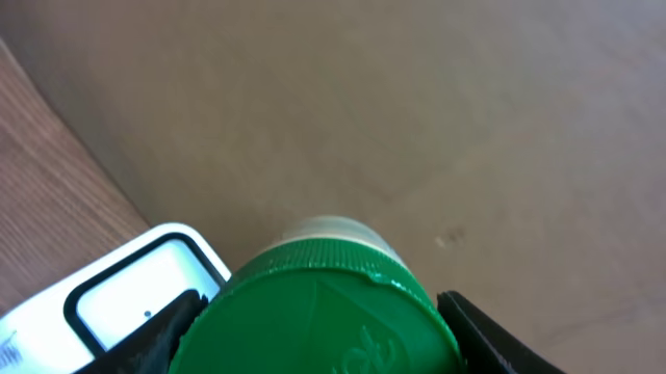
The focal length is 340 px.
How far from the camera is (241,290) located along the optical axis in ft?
0.220

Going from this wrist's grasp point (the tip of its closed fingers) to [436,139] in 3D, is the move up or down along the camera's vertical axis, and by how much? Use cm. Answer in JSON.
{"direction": "up", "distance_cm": 6.4}

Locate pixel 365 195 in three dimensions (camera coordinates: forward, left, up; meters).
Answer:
(0.242, -0.025, -0.008)

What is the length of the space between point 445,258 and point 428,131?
0.088 metres

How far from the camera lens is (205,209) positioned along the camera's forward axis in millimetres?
304

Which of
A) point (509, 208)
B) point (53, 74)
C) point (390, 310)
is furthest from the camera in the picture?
point (53, 74)

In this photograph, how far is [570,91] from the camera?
7.17 inches

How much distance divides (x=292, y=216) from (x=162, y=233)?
0.310ft

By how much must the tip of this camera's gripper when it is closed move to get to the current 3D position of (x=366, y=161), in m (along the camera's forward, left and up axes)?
(0.140, -0.026, 0.051)

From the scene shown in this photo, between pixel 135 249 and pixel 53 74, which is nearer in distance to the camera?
pixel 135 249

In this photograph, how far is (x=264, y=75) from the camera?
24.8 centimetres

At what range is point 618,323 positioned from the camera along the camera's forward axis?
205 mm

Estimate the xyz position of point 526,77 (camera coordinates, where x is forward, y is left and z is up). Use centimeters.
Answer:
(18.7, -10.9, 6.0)

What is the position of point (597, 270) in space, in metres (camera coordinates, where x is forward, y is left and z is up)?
(0.201, -0.161, -0.051)

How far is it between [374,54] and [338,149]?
67 millimetres

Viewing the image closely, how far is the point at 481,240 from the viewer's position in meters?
0.220

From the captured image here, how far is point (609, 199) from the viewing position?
0.189 m

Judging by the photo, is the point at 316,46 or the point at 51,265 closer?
the point at 316,46

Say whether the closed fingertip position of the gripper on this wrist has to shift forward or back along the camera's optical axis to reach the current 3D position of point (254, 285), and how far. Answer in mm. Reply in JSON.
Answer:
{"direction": "back", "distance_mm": 28}

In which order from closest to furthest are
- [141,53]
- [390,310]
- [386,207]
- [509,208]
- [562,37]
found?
[390,310] < [562,37] < [509,208] < [386,207] < [141,53]

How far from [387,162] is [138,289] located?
7.10 inches

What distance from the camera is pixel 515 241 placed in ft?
0.698

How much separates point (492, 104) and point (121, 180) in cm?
33.1

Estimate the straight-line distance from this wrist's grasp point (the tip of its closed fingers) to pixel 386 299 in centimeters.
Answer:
3.2

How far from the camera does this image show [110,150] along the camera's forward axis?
330 millimetres

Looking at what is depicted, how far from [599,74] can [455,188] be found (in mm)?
96
